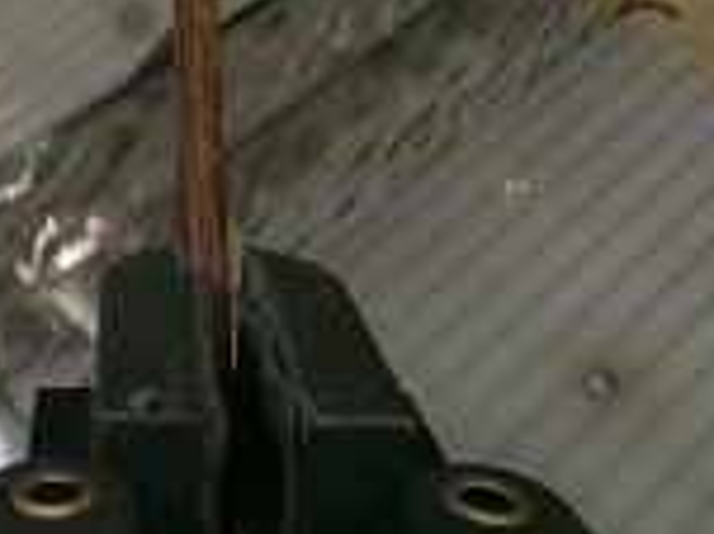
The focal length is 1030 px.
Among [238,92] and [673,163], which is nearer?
[238,92]

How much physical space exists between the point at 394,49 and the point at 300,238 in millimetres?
59

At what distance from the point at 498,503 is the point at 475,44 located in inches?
8.56

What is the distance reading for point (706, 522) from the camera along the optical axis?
0.263 metres

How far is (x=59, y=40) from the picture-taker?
12.55 inches

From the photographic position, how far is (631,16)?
0.353 meters

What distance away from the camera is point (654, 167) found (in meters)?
0.320

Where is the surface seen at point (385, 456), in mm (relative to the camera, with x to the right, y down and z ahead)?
(2, 13, 75)

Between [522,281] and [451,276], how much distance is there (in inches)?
0.72

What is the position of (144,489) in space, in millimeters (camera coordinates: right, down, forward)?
(-15, 16, 73)

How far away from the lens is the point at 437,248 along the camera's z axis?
11.60 inches

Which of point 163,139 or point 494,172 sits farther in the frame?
point 494,172

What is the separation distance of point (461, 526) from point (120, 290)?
0.125ft

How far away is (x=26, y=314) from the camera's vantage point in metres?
0.191

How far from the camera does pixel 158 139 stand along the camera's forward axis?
0.234 m

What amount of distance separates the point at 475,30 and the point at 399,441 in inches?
8.27

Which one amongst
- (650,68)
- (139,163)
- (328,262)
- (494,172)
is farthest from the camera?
(650,68)

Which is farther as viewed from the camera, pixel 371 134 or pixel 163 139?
pixel 371 134

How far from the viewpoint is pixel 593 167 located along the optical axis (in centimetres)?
31.7

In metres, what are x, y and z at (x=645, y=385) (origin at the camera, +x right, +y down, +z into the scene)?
(0.069, 0.029, 0.280)

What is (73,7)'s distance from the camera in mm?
327

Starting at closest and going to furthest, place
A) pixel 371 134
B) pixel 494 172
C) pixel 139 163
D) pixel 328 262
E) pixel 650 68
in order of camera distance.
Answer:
1. pixel 139 163
2. pixel 371 134
3. pixel 328 262
4. pixel 494 172
5. pixel 650 68

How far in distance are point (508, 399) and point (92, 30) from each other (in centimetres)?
17.0
